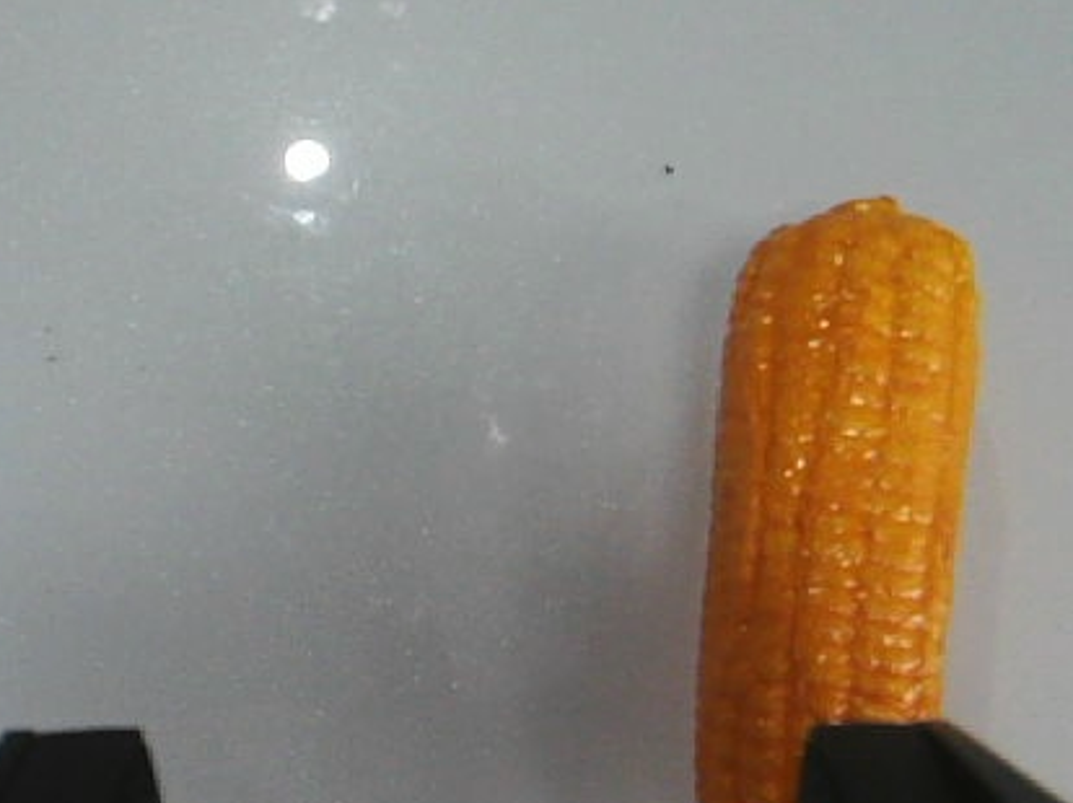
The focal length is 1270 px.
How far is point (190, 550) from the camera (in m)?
0.268
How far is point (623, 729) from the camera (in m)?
0.249
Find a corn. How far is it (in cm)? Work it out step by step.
Location: (851, 366)
Edges: (705, 581), (951, 601)
Size in the image = sqrt((951 - 705)^2 + (601 - 581)^2) = 247 px
True size: about 4.0 cm
Depth = focal length * true size / size in the image = 1270 * 4.0 / 247 = 20.6 cm
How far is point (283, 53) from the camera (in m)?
0.298
